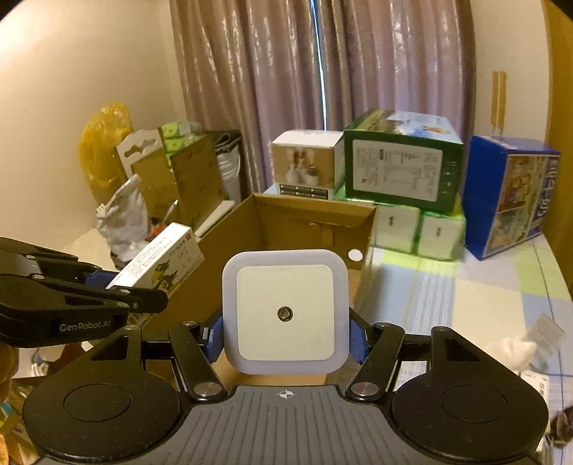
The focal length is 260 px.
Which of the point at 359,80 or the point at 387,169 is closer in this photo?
the point at 387,169

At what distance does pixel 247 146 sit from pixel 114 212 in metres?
0.941

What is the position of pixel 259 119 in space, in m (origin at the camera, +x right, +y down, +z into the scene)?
(-0.161, -0.798, 1.527)

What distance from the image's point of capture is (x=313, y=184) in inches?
21.04

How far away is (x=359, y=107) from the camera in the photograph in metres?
1.271

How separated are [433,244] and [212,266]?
38.7 centimetres

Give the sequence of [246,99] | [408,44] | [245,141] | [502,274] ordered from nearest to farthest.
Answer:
[502,274] → [408,44] → [246,99] → [245,141]

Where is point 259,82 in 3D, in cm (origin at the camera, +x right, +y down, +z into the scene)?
(-15.1, -98.3, 137.0)

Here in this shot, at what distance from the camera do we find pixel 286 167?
0.539m

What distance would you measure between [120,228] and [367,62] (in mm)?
1444

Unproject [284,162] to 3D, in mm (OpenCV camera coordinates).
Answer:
(-1, -176, 534)

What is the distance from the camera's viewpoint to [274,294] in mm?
119

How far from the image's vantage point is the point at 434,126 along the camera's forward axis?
0.416 meters

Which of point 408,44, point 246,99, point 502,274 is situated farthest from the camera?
point 246,99

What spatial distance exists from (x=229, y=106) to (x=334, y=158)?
1404 millimetres

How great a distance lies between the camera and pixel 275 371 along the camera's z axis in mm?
112

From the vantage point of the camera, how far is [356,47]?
1.059m

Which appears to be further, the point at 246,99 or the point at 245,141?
the point at 245,141

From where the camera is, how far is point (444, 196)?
39.3cm

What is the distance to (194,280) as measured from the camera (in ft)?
1.155

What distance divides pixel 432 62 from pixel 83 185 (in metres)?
2.061

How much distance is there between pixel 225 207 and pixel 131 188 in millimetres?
580

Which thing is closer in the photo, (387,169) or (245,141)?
(387,169)
